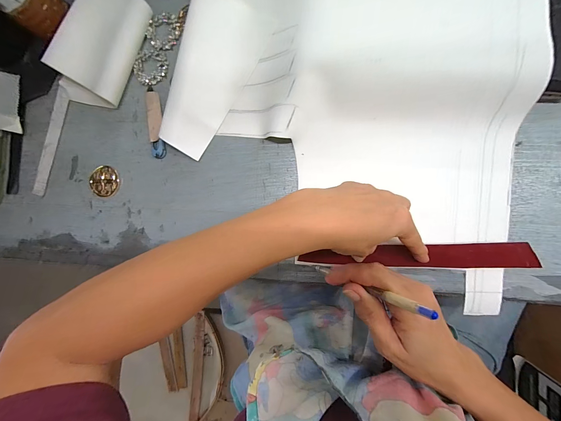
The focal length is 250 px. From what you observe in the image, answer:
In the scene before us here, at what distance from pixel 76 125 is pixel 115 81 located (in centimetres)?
9.5

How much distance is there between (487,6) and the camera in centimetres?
25.4

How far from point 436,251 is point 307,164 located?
0.599 ft

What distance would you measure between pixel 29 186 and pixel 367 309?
510 mm

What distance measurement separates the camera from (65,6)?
36.0 centimetres

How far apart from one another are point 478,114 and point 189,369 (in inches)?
27.40

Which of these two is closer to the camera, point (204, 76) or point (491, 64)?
point (491, 64)

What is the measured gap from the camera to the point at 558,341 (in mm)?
369

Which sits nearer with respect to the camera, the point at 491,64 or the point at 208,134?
the point at 491,64

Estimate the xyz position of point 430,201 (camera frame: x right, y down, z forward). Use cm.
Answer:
(18.2, -1.1, 30.4)

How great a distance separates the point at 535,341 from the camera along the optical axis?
0.403m

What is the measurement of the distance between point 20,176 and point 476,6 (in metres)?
0.636

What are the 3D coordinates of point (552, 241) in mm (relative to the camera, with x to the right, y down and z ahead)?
(301, 34, 278)

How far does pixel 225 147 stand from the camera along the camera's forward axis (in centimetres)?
34.1

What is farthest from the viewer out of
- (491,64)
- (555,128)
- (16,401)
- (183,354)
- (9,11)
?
(183,354)

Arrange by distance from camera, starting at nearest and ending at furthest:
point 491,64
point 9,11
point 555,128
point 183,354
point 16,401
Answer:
point 16,401 → point 491,64 → point 555,128 → point 9,11 → point 183,354

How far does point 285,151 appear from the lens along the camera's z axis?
327mm

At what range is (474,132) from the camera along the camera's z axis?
0.288 m

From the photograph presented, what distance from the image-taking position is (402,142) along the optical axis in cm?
30.8

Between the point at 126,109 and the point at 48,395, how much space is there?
0.345 m

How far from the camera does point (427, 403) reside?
216 mm

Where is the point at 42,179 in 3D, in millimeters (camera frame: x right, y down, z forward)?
(-365, -47, 384)

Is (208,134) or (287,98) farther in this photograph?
(208,134)
